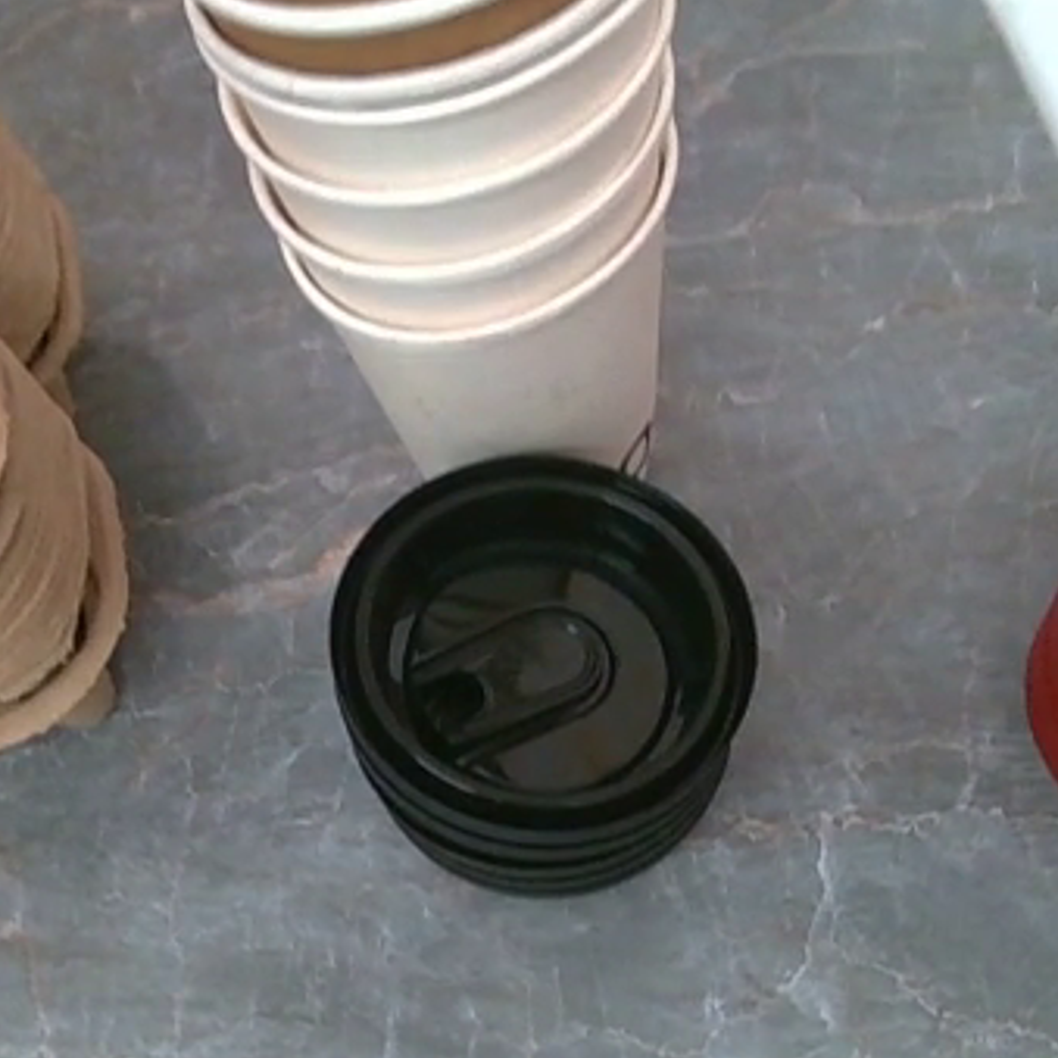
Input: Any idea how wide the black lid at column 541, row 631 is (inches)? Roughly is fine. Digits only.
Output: 3
